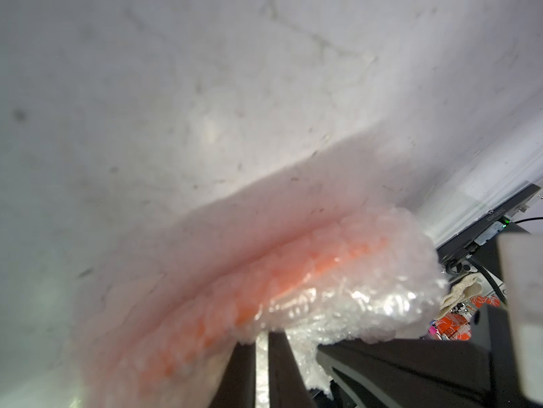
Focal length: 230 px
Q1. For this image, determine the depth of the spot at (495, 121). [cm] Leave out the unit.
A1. 10.2

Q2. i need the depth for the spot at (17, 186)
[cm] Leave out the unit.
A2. 3.5

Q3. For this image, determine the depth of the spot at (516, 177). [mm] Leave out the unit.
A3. 223

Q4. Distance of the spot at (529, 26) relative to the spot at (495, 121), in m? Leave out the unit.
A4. 0.044

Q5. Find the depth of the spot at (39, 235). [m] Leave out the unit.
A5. 0.041

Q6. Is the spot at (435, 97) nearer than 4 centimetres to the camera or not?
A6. No

